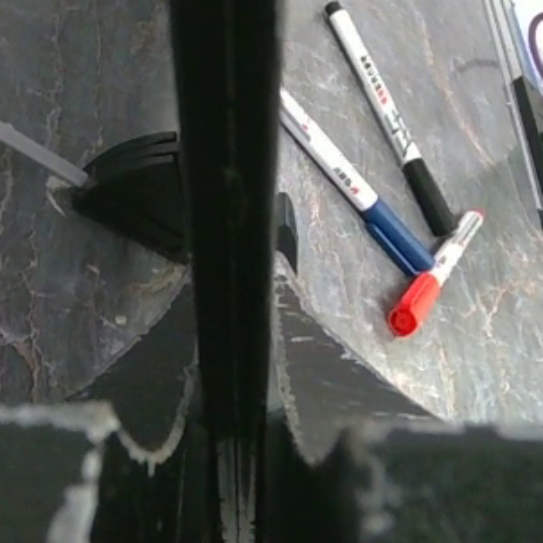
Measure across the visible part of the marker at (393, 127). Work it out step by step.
Actual size ≈ 14.1 cm
Edges: (329, 2), (448, 234)
Apparent size = √((448 - 329)² + (234 - 2)²) = 261 px
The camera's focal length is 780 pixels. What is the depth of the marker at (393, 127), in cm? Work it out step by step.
Depth = focal length · actual size / apparent size = 780 · 14.1 / 261 = 42.1 cm
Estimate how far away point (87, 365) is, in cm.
19.6
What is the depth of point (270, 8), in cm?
4.9
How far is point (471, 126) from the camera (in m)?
0.528
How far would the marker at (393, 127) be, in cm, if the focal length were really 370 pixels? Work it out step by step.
Depth = focal length · actual size / apparent size = 370 · 14.1 / 261 = 20.0 cm
